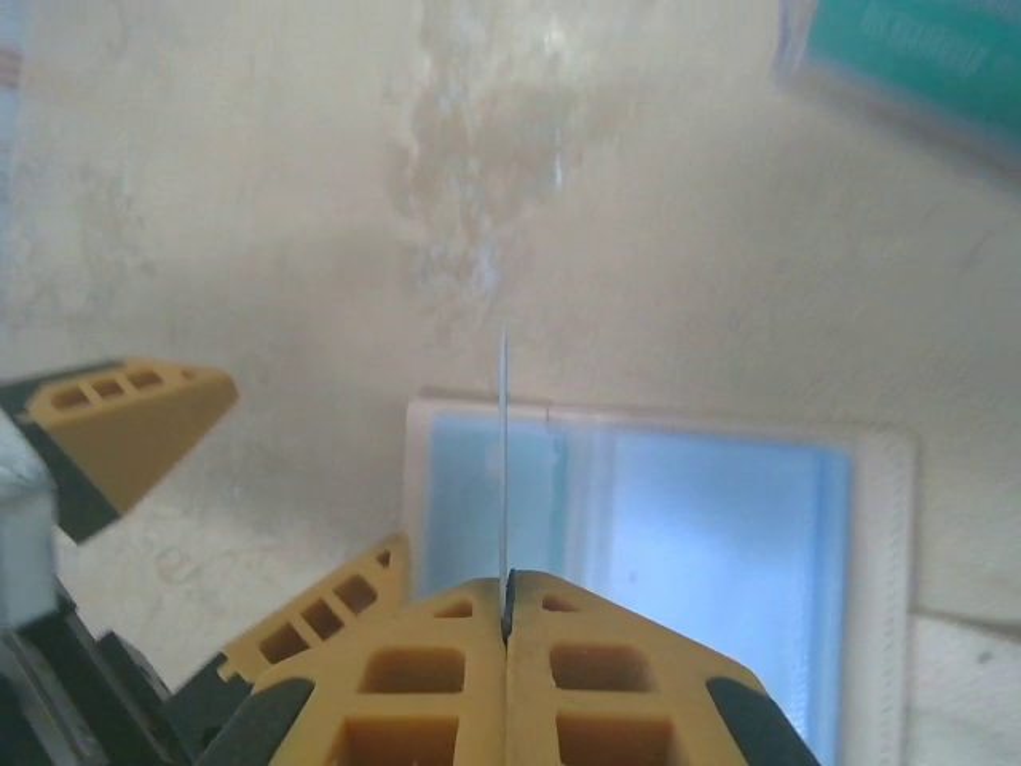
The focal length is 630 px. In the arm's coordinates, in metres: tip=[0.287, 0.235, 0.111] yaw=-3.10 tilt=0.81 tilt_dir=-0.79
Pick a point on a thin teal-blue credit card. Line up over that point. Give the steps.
Thin teal-blue credit card: at (910, 61)
Going straight down, the gripper lands at: (716, 529)
Offset right in the image ≈ 0.052 m
Offset up in the image ≈ 0.110 m
Image right, in the arm's axes = (cos(yaw), sin(yaw)) = (cos(-3.10), sin(-3.10)) = (-0.999, -0.042)
Image up, in the arm's axes = (-sin(yaw), cos(yaw)) = (0.042, -0.999)
Move = offset right × image right + offset up × image up = 0.052 × (-0.999, -0.042) + 0.110 × (0.042, -0.999) = (-0.047, -0.112) m
New position = tip + move = (0.287, 0.235) + (-0.047, -0.112) = (0.240, 0.123) m
Distance to move = √((-0.047)² + (-0.112)²) = 0.121 m
Lined up to begin with (within 0.02 m)? 0.121 ≥ 0.02, so no
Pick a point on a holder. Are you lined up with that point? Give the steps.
Holder: at (702, 529)
Going straight down, the gripper lands at: (716, 529)
Offset right in the image ≈ -0.003 m
Offset up in the image ≈ 0.000 m
Image right, in the arm's axes = (cos(yaw), sin(yaw)) = (cos(-3.10), sin(-3.10)) = (-0.999, -0.042)
Image up, in the arm's axes = (-sin(yaw), cos(yaw)) = (0.042, -0.999)
Move = offset right × image right + offset up × image up = -0.003 × (-0.999, -0.042) + 0.000 × (0.042, -0.999) = (0.003, 0.000) m
New position = tip + move = (0.287, 0.235) + (0.003, 0.000) = (0.290, 0.235) m
Distance to move = √(0.003² + 0.000²) = 0.003 m
Lined up (within 0.02 m)? 0.003 < 0.02, so yes
